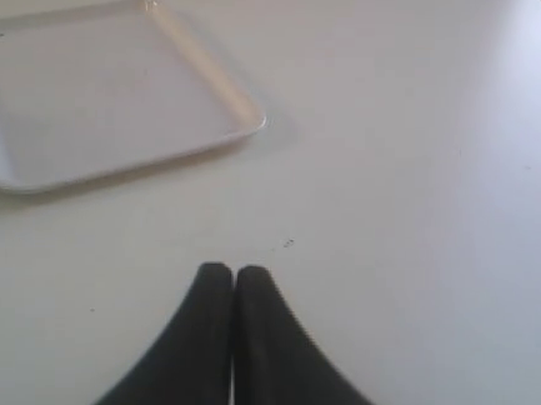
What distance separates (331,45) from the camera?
55.5cm

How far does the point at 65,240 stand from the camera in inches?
14.01

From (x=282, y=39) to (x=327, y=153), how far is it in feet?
0.582

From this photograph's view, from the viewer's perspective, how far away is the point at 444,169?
0.423 m

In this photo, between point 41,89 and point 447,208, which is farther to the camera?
point 41,89

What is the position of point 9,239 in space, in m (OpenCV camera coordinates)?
(-0.151, 0.021, 0.354)

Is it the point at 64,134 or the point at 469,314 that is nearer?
the point at 469,314

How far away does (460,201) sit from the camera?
398mm

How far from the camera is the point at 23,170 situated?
39.7cm

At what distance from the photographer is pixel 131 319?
0.317 m

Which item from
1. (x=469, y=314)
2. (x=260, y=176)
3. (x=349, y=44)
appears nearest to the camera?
(x=469, y=314)

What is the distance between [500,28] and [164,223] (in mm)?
403

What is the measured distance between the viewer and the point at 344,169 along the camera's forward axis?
418 millimetres

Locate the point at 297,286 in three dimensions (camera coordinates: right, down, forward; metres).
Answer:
(0.014, 0.045, 0.338)

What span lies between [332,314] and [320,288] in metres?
0.018

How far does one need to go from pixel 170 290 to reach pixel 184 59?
25.6 cm

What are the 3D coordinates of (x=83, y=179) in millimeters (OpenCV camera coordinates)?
(-120, -15, 390)

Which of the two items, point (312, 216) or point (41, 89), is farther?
point (41, 89)

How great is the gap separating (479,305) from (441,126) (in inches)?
6.57

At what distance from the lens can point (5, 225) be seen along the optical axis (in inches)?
14.29

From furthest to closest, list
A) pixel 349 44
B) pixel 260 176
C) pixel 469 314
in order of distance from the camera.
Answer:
pixel 349 44 → pixel 260 176 → pixel 469 314

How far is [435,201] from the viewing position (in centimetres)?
39.7

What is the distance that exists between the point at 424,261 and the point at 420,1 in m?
0.374
